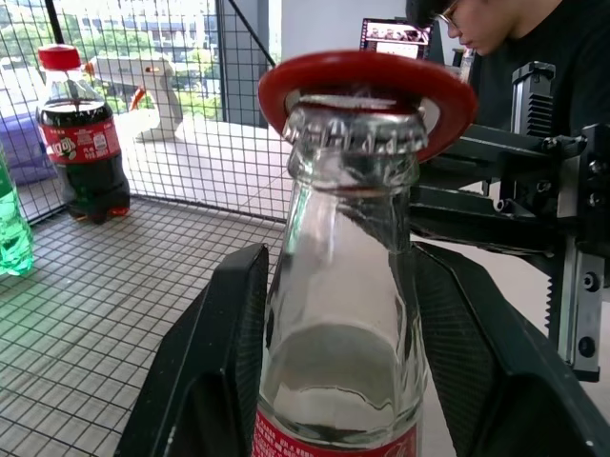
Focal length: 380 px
the cap near <62, 57> distance from lens: 12 inches
